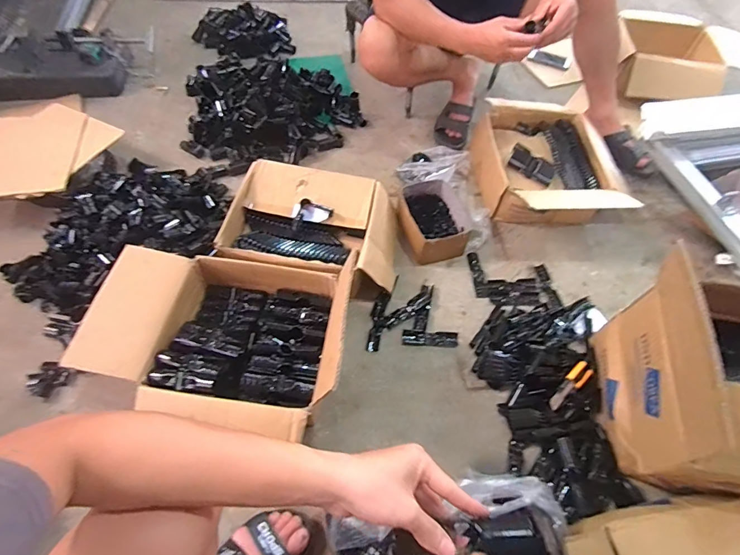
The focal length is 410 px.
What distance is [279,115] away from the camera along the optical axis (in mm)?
1200

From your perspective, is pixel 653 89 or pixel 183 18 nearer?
pixel 653 89

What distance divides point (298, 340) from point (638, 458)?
645 mm

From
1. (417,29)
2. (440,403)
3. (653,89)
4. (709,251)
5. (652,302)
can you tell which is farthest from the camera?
(653,89)

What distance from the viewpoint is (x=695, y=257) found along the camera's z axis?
110.1 cm

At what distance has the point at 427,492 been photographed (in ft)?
1.32

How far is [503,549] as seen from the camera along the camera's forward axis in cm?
68.8

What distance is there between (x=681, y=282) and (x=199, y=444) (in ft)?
2.28

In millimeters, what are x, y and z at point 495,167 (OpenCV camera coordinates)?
(342, -300, 1111)

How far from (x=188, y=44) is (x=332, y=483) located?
168.5 cm

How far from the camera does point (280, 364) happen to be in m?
0.76

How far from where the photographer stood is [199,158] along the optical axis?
1198 millimetres

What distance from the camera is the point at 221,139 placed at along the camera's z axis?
1201 millimetres

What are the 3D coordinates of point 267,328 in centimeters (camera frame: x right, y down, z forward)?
(-21.1, 10.4, 83.9)

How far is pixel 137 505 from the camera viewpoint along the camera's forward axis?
0.33 metres

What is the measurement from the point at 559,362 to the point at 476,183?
0.57 m

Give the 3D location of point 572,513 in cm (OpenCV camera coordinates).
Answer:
(37.1, 43.3, 74.6)

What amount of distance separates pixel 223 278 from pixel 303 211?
245mm

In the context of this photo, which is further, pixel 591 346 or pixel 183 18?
pixel 183 18

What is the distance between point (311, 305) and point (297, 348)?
125mm

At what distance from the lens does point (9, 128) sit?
3.434 ft

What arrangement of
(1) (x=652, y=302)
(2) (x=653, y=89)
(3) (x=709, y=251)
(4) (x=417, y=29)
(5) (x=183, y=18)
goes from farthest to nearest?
1. (5) (x=183, y=18)
2. (2) (x=653, y=89)
3. (3) (x=709, y=251)
4. (4) (x=417, y=29)
5. (1) (x=652, y=302)

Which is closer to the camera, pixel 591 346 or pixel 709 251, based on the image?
pixel 591 346
